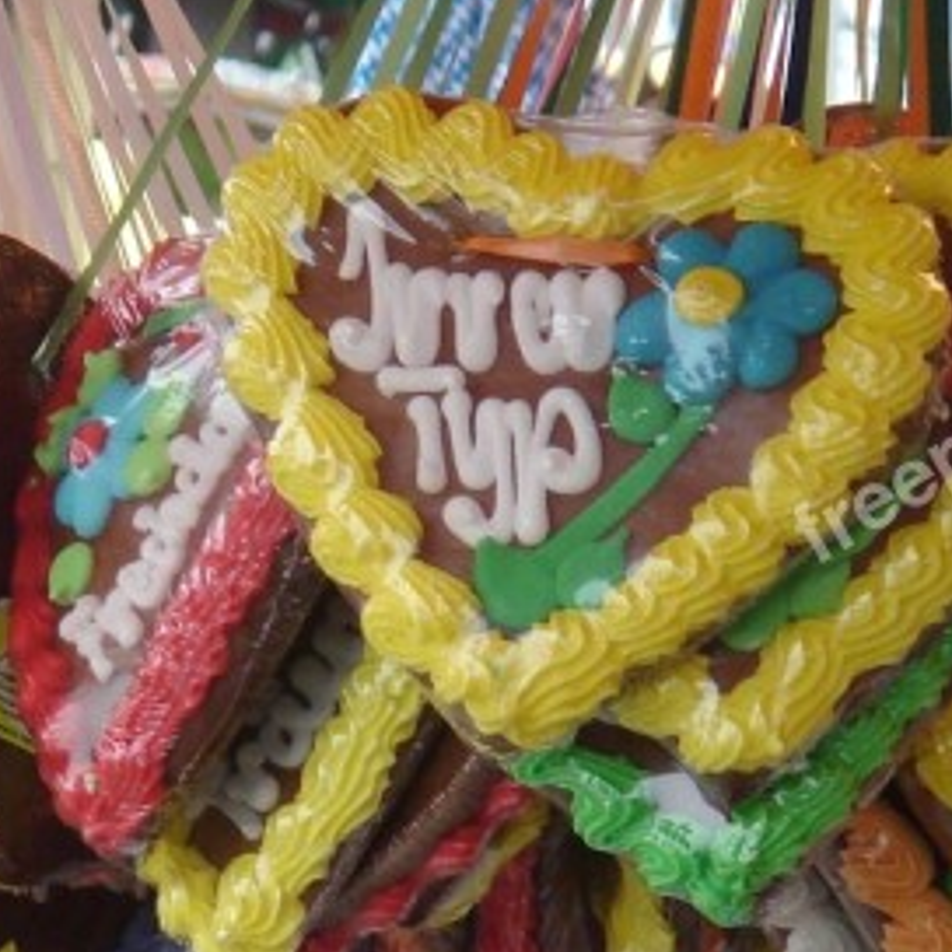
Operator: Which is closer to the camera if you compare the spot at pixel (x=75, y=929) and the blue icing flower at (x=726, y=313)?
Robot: The blue icing flower at (x=726, y=313), by the look of it.
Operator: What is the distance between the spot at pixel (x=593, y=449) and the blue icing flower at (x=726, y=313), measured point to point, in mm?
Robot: It comes to 38 mm.
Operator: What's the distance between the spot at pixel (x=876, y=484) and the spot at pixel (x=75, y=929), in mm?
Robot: Roughly 249 mm in a straight line.
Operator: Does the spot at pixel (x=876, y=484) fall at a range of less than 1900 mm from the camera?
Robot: yes
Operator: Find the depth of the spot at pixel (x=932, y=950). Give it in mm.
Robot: Estimated at 1085 mm.
